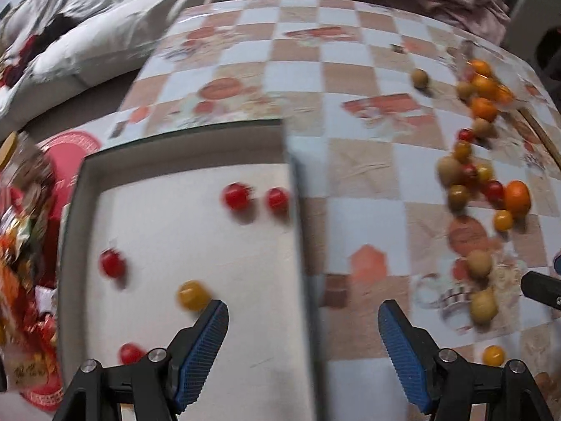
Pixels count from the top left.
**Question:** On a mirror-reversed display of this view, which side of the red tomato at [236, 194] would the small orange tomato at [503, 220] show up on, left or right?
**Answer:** Left

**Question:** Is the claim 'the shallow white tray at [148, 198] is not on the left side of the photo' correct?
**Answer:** No

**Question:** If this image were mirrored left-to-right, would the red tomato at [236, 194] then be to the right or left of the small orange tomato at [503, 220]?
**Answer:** Right

